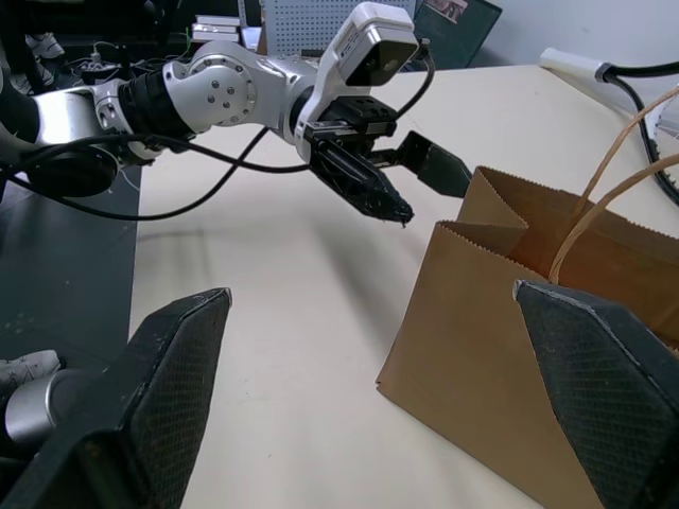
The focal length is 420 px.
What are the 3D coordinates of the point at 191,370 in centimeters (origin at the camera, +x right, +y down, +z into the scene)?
(-2.6, 2.1, 7.6)

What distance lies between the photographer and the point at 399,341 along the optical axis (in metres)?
0.25

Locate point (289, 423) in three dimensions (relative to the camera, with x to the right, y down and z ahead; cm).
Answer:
(-3.0, 11.2, 27.5)

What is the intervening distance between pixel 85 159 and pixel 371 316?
0.25 meters

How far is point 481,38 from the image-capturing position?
88.0 cm

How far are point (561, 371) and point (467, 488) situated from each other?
20.9 centimetres

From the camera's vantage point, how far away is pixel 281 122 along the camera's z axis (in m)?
0.32

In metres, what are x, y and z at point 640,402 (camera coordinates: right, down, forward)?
(0.046, 0.022, 0.062)

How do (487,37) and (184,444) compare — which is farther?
(487,37)

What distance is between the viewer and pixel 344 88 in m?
0.28

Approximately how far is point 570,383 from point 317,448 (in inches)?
8.52

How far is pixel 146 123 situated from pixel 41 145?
0.07m

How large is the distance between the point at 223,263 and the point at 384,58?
0.21m

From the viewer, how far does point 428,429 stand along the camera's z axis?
0.28 meters

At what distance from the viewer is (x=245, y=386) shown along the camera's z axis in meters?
0.29

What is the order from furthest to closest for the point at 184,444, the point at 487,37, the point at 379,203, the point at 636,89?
the point at 487,37
the point at 636,89
the point at 379,203
the point at 184,444

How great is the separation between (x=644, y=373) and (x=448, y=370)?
180 mm

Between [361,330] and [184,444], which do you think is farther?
[361,330]

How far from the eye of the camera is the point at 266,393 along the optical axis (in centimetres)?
28.9

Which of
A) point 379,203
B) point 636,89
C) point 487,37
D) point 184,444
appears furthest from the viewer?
point 487,37

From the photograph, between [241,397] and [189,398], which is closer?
[189,398]

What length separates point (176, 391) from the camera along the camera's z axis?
69 mm

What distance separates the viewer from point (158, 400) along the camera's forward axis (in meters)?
0.06
